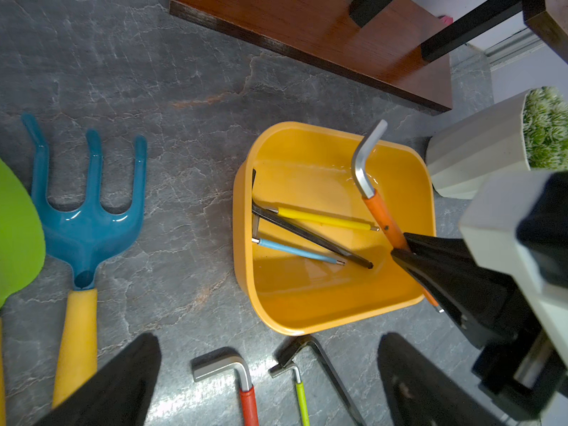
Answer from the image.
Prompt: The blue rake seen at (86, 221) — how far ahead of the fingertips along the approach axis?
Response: Approx. 9 cm.

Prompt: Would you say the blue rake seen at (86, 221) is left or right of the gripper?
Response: For the blue rake seen at (86, 221), it's left.

